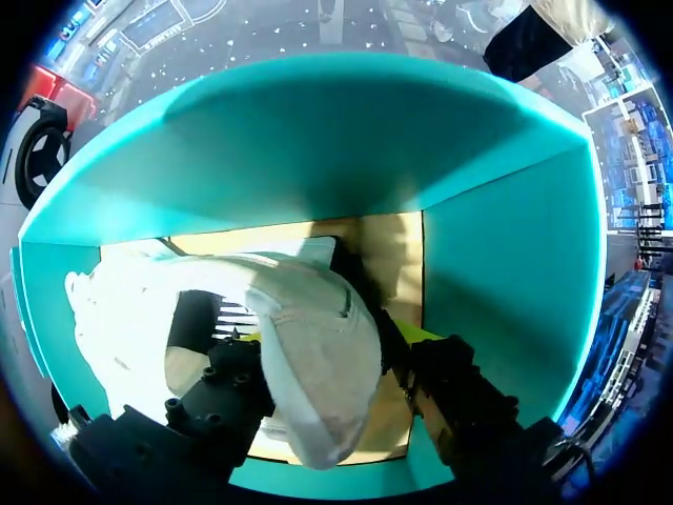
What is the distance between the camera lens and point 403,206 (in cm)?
13.5

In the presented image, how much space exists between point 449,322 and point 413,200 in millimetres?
77

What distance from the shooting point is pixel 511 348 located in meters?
0.06

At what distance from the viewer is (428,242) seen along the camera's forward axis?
0.15m

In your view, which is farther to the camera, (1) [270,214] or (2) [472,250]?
(1) [270,214]

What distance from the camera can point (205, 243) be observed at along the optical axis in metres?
0.15

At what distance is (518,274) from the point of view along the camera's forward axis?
0.06 meters

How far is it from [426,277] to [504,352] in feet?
0.30

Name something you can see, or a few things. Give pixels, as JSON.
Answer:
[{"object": "white laced shoe", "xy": [306, 327]}]

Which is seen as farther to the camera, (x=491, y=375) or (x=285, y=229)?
(x=285, y=229)

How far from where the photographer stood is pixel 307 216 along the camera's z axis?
139 mm

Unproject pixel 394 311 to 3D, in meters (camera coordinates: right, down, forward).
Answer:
(0.040, 0.053, 0.160)

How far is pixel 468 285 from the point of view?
10.0cm

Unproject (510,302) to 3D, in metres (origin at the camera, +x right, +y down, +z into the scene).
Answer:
(0.066, 0.024, 0.066)

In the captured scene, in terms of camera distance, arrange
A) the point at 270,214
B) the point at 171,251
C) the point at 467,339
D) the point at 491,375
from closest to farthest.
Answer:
the point at 491,375 → the point at 467,339 → the point at 270,214 → the point at 171,251

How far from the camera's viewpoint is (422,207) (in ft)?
0.46

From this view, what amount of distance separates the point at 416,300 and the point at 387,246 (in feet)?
0.16

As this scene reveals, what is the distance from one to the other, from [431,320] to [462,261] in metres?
0.06
